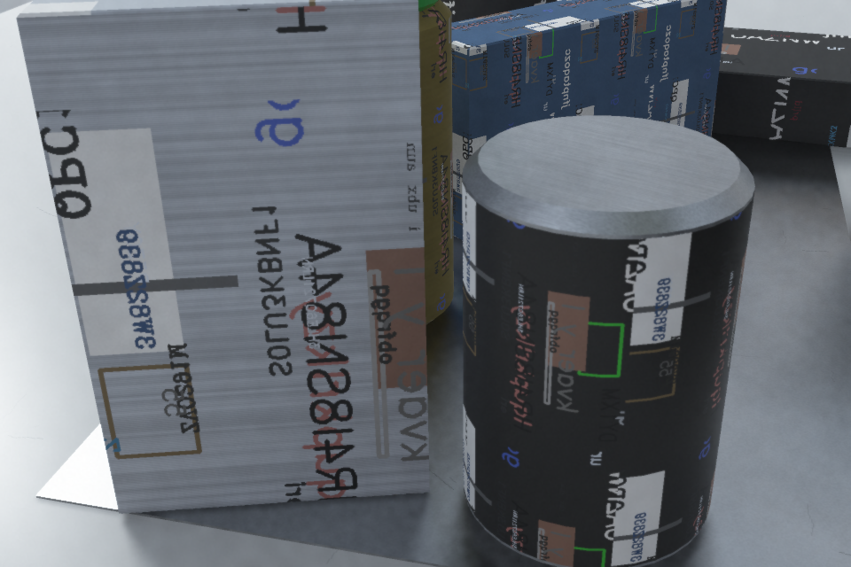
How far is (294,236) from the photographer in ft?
0.903

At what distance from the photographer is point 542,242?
24.3 centimetres

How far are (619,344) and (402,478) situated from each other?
97mm

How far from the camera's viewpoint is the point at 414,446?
31.1 cm

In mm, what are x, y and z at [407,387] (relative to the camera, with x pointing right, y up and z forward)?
(-5, -30, 301)

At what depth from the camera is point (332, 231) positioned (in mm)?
275

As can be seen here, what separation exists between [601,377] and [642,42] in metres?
0.275

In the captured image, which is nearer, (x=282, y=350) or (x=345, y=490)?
(x=282, y=350)

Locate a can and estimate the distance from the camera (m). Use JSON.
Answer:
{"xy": [598, 334], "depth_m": 0.249}

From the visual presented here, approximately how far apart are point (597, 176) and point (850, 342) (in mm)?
187

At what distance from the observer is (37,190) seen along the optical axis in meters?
0.539

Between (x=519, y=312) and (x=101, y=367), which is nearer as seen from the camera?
(x=519, y=312)

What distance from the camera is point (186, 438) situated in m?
0.303

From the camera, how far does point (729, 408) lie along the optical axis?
1.170ft

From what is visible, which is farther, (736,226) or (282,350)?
(282,350)

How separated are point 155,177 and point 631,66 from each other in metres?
0.288

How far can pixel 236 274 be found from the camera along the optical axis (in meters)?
0.279

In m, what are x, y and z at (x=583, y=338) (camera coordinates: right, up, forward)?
(0.038, -0.013, 0.250)
